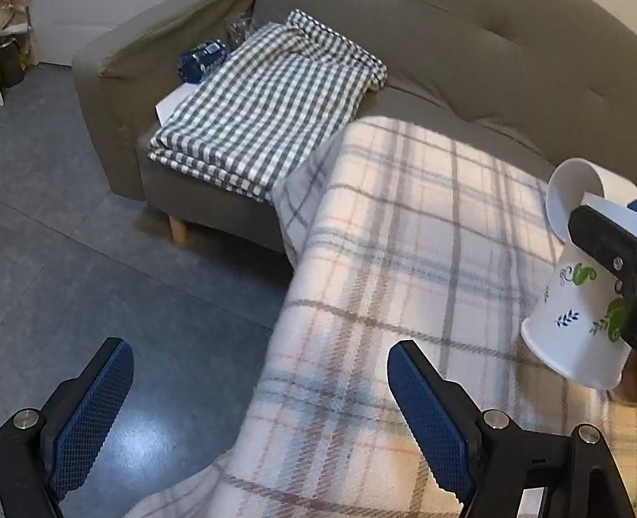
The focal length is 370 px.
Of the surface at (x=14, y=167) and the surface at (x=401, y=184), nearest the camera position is the surface at (x=401, y=184).
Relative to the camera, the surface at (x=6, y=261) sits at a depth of 65.2 centimeters.
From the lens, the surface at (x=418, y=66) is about 78.1 centimeters away.
